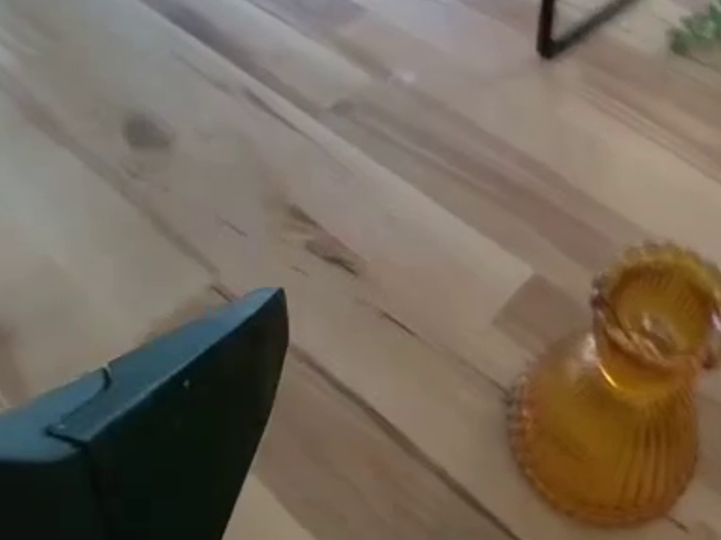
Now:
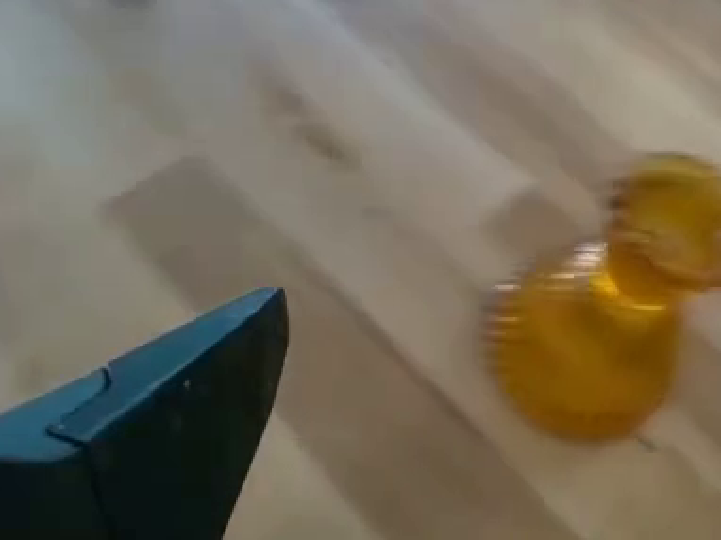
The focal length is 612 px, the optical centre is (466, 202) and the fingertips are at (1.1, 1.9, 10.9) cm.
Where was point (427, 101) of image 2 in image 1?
[429, 202]
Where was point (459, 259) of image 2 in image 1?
[475, 356]
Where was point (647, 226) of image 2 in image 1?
[628, 321]
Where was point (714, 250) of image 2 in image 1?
[702, 333]
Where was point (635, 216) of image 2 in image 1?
[613, 314]
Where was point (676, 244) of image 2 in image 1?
[668, 330]
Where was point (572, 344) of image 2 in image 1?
[589, 433]
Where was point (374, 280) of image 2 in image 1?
[393, 384]
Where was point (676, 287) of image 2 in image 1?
[668, 376]
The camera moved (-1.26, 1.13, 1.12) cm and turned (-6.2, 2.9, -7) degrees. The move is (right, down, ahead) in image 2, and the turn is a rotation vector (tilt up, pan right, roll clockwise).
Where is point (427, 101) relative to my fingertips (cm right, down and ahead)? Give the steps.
Match in image 1: (429, 202)
Lens distortion: small
Without the rotation = (429, 202) rotated by (6.2, -2.9, 7) degrees = (402, 129)
Parallax in y = 129 - 101 = 28 px
Pixels from centre = 129 - 202 = -73 px
Depth = (focal length × move down - pixels from centre × move ahead) / parallax = (612 × 1.13 - (-73) × 1.12) / 28 = (691.56 - (-81.76)) / 28 = 773.32 / 28 = 27.6 cm
Right of the camera = (x - centre x) × depth / focal length = (427 - 466) × 27.6 / 612 = -1.8 cm
Down from the camera = (y - centre y) × depth / focal length = (101 - 202) × 27.6 / 612 = -4.6 cm
From the fingertips = (right, down, depth) - fingertips = (-1.8, -4.6, 27.6) - (1.1, 1.9, 10.9) = (-2.9, -6.5, 16.7) cm
Between the fingers? no
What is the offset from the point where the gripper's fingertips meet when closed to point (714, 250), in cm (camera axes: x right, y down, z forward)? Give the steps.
Match in image 1: (702, 333)
Lens distortion: small
Without the rotation = (702, 333) rotated by (6.2, -2.9, 7) degrees = (650, 288)
Parallax in x = 650 - 714 = -64 px
Pixels from centre = 650 - 466 = 184 px
Depth = (focal length × move right - pixels from centre × move ahead) / parallax = (612 × (-1.26) - 184 × 1.12) / (-64) = (-771.12 - 206.08) / (-64) = -977.2 / (-64) = 15.3 cm
Right of the camera = (x - centre x) × depth / focal length = (714 - 466) × 15.3 / 612 = 6.2 cm
Down from the camera = (y - centre y) × depth / focal length = (250 - 202) × 15.3 / 612 = 1.2 cm
From the fingertips = (right, down, depth) - fingertips = (6.2, 1.2, 15.3) - (1.1, 1.9, 10.9) = (5.1, -0.7, 4.4) cm
Between the fingers? no
